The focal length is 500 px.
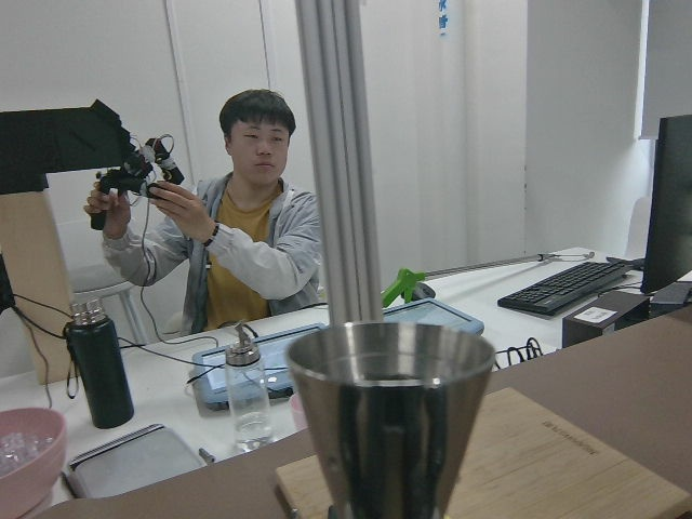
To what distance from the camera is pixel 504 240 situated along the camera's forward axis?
254.5 centimetres

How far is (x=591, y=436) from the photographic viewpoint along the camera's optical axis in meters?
0.559

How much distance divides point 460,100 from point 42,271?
7.148 ft

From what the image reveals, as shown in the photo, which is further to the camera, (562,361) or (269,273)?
(269,273)

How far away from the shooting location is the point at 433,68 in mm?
2702

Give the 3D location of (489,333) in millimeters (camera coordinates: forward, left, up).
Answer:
(1127, -319, -159)

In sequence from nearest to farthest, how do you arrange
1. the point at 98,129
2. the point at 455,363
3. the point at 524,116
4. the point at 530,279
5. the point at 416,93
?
the point at 455,363, the point at 98,129, the point at 530,279, the point at 524,116, the point at 416,93

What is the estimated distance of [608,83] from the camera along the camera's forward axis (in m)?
2.492

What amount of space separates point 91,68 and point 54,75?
14.4cm

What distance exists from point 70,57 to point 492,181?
1981mm

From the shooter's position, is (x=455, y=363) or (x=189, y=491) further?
(x=189, y=491)

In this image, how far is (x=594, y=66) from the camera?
243.0 centimetres

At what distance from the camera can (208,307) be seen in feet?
5.129

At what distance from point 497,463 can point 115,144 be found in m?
0.912

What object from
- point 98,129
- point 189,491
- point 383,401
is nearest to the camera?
point 383,401

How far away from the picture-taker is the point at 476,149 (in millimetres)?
2590

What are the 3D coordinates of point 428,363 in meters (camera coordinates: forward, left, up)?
(0.130, -0.021, -0.026)

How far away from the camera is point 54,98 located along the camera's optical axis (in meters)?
2.073

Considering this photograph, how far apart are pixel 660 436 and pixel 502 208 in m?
2.044

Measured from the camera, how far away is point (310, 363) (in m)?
0.127

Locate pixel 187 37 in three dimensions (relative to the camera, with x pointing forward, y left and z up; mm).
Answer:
(2248, 711, 1008)

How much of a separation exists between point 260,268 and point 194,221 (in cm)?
19.2

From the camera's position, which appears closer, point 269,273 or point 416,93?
point 269,273
